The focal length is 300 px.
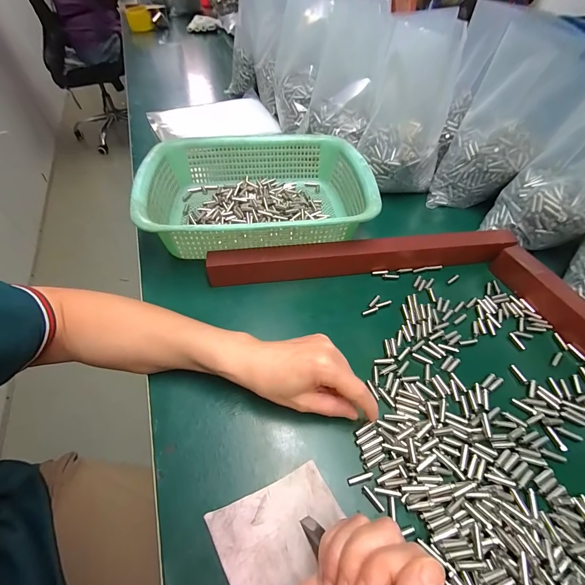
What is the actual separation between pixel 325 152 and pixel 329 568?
19.39 inches

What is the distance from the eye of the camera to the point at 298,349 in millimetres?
262

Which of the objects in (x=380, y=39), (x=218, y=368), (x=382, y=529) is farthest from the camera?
(x=380, y=39)

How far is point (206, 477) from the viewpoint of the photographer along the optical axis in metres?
0.25

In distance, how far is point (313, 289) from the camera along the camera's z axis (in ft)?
1.26

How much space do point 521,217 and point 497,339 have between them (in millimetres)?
182

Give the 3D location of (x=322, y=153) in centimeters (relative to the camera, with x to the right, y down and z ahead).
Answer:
(4.8, -22.5, 48.8)

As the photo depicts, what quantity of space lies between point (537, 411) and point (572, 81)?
1.218 ft

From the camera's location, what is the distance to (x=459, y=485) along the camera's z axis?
0.24 meters

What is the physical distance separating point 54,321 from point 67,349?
0.100ft

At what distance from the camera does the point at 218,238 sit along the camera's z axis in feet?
1.16

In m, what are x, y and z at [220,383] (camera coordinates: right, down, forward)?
(-0.072, 0.091, 0.301)

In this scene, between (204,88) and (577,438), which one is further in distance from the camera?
(204,88)

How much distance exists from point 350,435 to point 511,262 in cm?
30.0

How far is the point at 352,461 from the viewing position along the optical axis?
0.849 feet

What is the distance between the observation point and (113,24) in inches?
67.19

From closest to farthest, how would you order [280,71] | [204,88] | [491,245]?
[491,245] < [280,71] < [204,88]

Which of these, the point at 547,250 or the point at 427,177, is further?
the point at 427,177

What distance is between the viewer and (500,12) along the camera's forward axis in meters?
0.42

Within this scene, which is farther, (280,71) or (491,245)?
(280,71)

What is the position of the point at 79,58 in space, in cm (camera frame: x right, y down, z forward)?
(-122.6, -134.4, 173.8)

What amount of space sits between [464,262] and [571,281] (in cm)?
11.6

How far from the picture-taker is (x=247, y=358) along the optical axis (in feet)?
0.85
